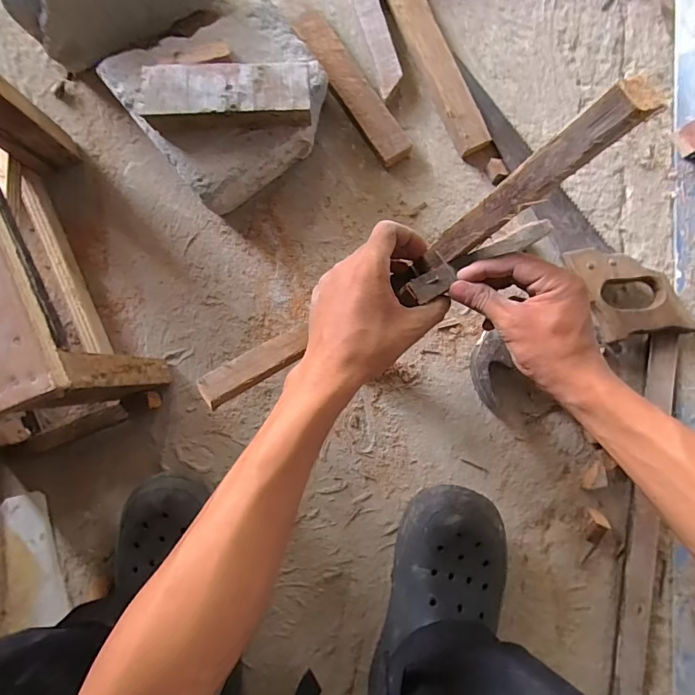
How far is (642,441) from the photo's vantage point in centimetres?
28.2

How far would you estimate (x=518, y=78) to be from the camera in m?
0.55

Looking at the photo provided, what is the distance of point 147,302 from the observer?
533mm

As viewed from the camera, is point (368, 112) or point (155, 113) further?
point (368, 112)

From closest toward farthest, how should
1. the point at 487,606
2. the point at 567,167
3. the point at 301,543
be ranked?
the point at 567,167 → the point at 487,606 → the point at 301,543

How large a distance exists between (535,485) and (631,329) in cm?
20.8

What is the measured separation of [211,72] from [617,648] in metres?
0.77

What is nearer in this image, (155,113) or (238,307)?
(155,113)

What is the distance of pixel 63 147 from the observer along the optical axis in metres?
0.51

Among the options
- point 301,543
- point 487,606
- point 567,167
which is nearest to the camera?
point 567,167

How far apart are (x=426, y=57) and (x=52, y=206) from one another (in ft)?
1.59

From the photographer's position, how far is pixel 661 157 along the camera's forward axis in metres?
0.54

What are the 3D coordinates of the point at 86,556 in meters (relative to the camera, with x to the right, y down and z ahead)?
(-0.301, 0.241, 0.502)

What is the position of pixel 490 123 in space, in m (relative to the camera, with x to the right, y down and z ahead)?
(0.174, -0.273, 0.532)

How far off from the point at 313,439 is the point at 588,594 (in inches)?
17.07

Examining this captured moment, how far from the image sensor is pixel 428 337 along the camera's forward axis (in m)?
0.53

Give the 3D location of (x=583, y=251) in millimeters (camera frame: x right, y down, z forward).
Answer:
(273, -111, 504)

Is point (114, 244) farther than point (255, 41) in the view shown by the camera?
Yes

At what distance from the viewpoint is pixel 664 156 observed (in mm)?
539

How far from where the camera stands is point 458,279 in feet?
1.17

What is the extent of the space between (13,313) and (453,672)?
0.45 meters

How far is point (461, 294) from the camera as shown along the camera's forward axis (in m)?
0.35

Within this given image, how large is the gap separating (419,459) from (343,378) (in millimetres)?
260
